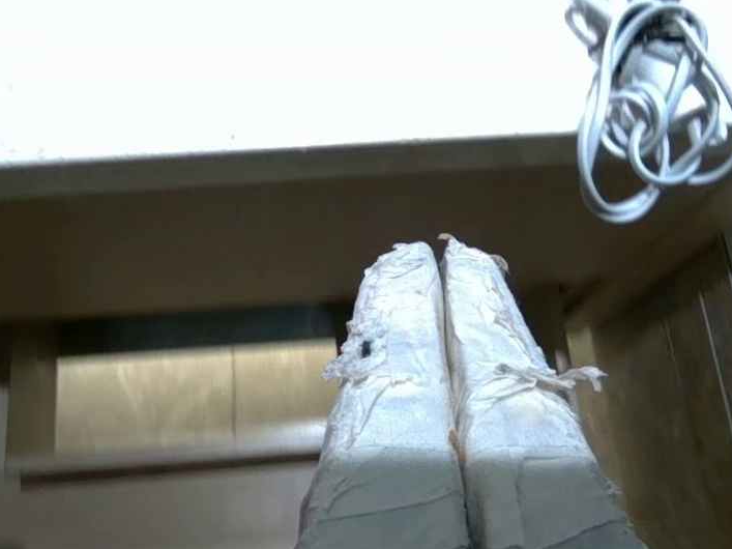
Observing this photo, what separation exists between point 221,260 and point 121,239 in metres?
0.087

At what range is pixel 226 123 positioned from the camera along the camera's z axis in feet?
1.183

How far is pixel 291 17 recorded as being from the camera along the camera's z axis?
386mm

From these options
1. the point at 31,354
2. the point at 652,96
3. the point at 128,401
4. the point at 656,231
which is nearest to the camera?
the point at 652,96

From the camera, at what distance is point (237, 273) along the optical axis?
59.9 centimetres

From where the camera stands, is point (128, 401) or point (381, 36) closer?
point (381, 36)

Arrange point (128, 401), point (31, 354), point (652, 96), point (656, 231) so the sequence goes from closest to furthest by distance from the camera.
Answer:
point (652, 96) < point (656, 231) < point (31, 354) < point (128, 401)

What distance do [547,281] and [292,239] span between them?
30.2cm

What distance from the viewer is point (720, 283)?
644 mm

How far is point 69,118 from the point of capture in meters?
0.358

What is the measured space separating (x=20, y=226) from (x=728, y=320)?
2.009ft

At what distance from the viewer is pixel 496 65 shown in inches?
15.02

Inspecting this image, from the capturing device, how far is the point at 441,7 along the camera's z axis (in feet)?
1.291

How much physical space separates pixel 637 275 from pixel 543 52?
1.271 ft

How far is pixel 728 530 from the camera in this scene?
2.129 feet

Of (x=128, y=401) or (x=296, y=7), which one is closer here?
(x=296, y=7)

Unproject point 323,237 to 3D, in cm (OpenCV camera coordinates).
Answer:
(-3.2, -2.8, 52.4)

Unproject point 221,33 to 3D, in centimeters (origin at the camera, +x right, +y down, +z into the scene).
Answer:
(-8.0, -13.3, 38.0)

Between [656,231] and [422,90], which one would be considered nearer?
[422,90]

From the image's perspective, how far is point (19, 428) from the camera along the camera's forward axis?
2.509ft

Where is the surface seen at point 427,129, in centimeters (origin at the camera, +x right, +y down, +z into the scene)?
(3.3, -7.8, 36.6)

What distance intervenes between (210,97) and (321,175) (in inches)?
2.90

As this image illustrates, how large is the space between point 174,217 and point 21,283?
0.691ft
